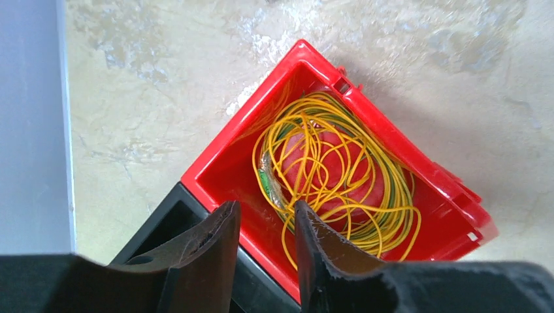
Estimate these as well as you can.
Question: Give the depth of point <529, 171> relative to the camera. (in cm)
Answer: Point <529, 171> sits about 20.4 centimetres away.

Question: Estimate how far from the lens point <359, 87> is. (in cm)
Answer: 20.3 centimetres or so.

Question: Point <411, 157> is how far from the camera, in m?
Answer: That's 0.150 metres.

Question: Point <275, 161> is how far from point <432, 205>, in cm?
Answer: roughly 12.8 centimetres

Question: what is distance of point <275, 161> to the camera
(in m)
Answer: Looks like 0.230 metres.

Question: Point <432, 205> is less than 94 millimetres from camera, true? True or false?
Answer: false

